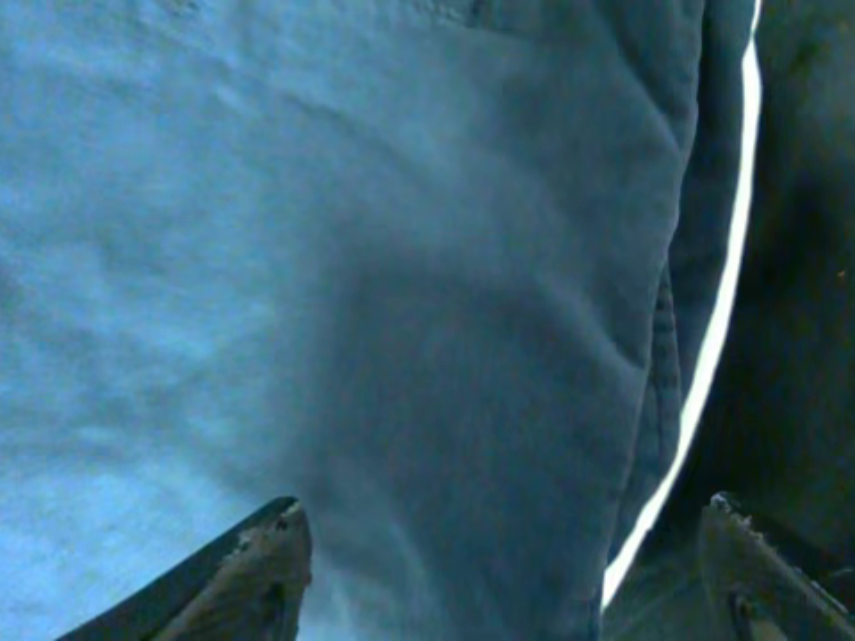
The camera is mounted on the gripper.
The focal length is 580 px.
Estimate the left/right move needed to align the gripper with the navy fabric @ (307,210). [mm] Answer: 44 mm left
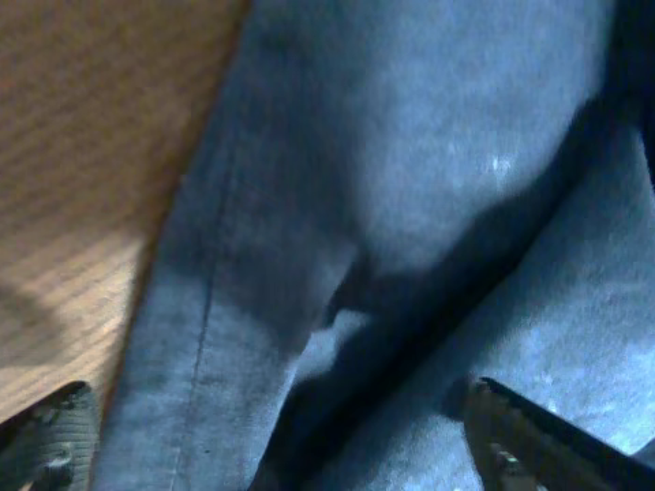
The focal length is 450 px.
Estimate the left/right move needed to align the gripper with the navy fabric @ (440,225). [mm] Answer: 39 mm right
